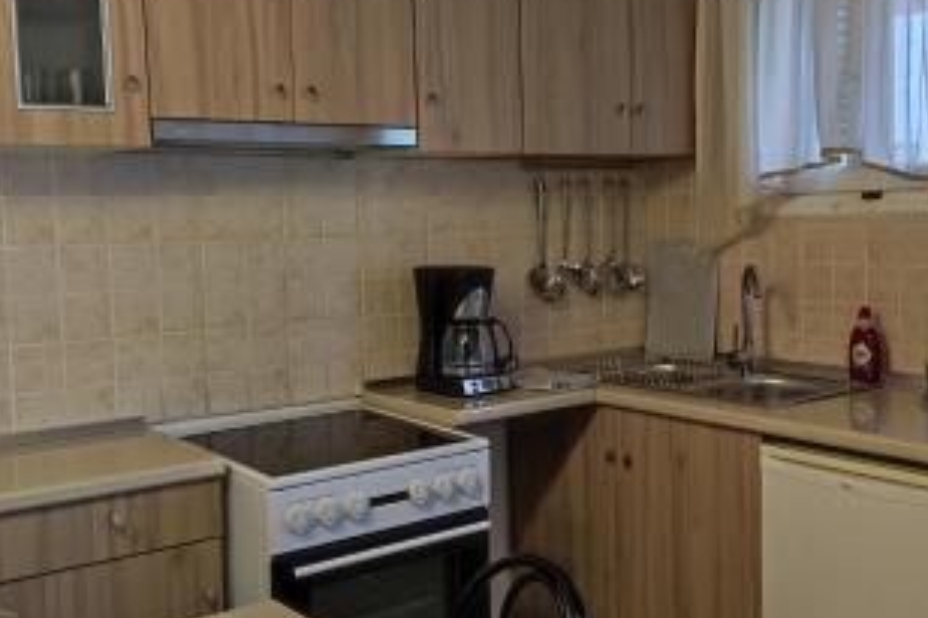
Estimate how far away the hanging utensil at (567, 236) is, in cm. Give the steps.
Edges: (567, 176), (565, 282)
Real size ≈ 32.7 cm
Size in the image = √((567 - 565)² + (282 - 176)²) = 106 px
Focal length ≈ 1120 px
Distance from the camera = focal length · real size / size in the image = 1120 · 32.7 / 106 = 345.5 cm
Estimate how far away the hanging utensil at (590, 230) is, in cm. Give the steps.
Edges: (590, 176), (589, 296)
Real size ≈ 37.2 cm
Size in the image = √((590 - 589)² + (296 - 176)²) = 120 px
Distance from the camera = focal length · real size / size in the image = 1120 · 37.2 / 120 = 347.2 cm
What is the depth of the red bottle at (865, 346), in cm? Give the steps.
Edges: (866, 305), (866, 387)
Real size ≈ 21.0 cm
Size in the image = 387 - 305 = 82 px
Distance from the camera = focal length · real size / size in the image = 1120 · 21.0 / 82 = 286.8 cm
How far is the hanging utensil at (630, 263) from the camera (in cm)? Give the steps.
Edges: (622, 181), (637, 290)
Real size ≈ 35.2 cm
Size in the image = √((637 - 622)² + (290 - 181)²) = 110 px
Distance from the camera = focal length · real size / size in the image = 1120 · 35.2 / 110 = 358.4 cm
